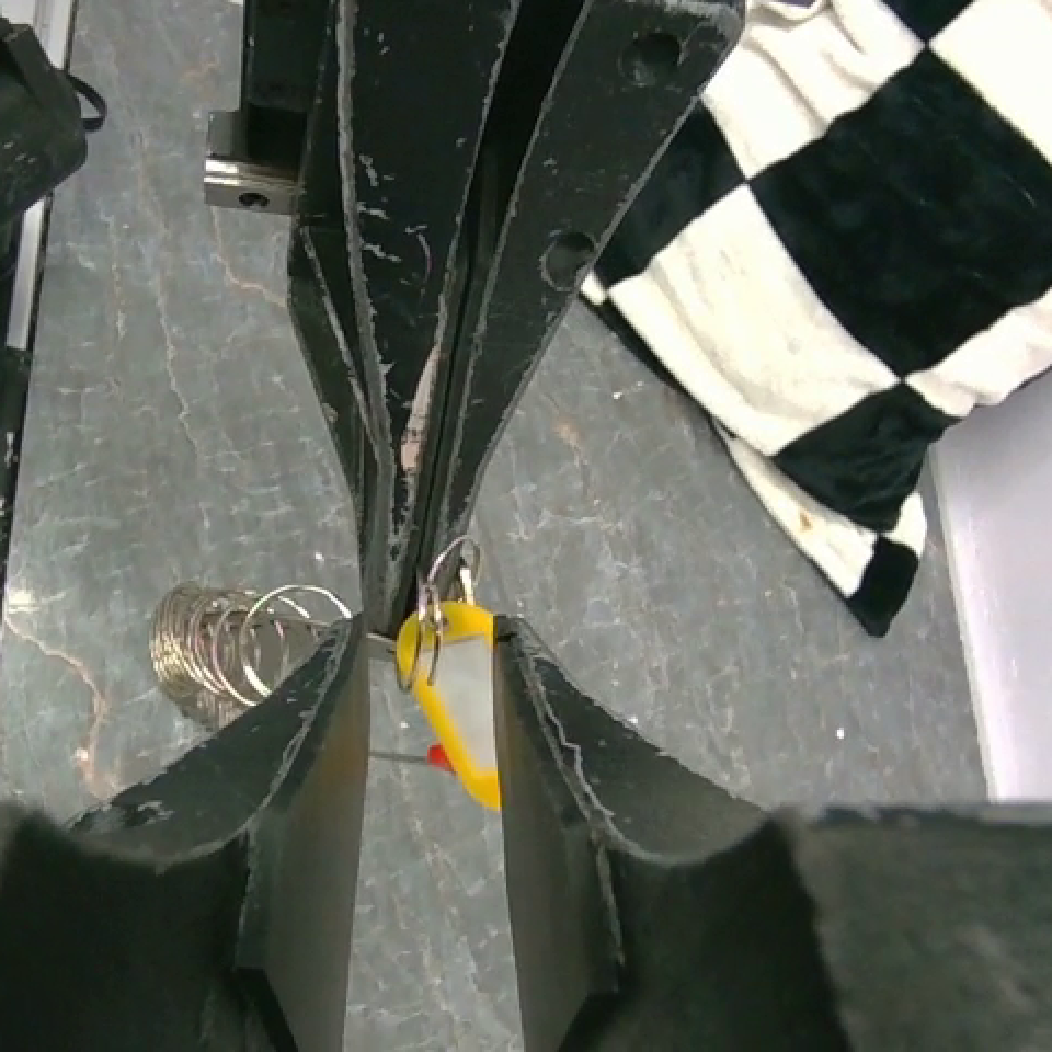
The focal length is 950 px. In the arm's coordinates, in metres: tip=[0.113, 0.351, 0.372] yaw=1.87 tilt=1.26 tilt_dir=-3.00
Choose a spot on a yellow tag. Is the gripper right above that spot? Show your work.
Yellow tag: at (448, 680)
Spot straight below the gripper: (114, 785)
Error right in the image ~ 0.016 m
Error up in the image ~ -0.001 m
Image right, in the arm's axes = (cos(yaw), sin(yaw)) = (cos(1.87), sin(1.87)) = (-0.295, 0.956)
Image up, in the arm's axes = (-sin(yaw), cos(yaw)) = (-0.956, -0.295)
Move = error right * image right + error up * image up = 0.016 * (-0.295, 0.956) + (-0.001) * (-0.956, -0.295) = (-0.004, 0.016) m
New position = tip + move = (0.113, 0.351) + (-0.004, 0.016) = (0.109, 0.367) m
Distance to move = sqrt((-0.004)**2 + 0.016**2) = 0.016 m
Lined up (within 0.02 m)? 0.016 < 0.02, so yes
